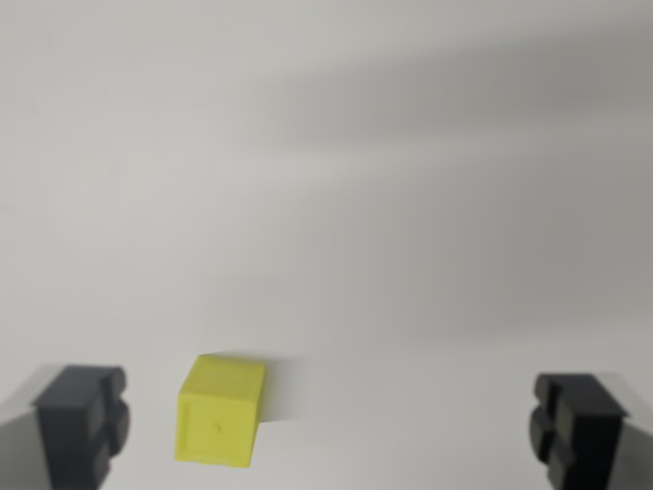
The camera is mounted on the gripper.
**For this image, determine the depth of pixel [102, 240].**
approximately 380 mm

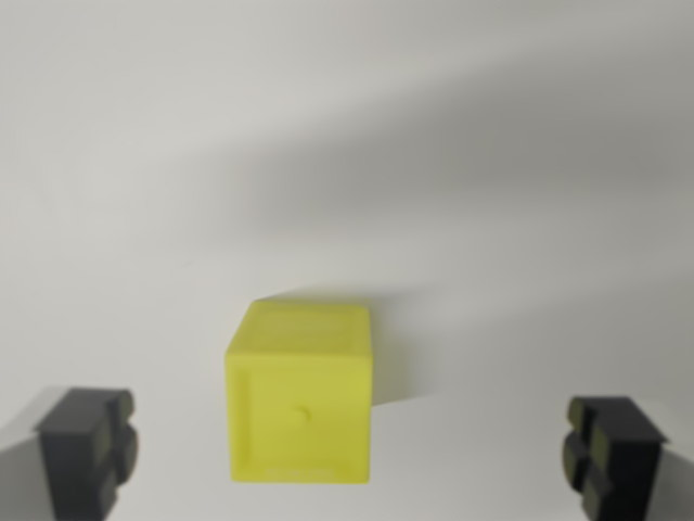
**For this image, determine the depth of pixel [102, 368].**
approximately 256 mm

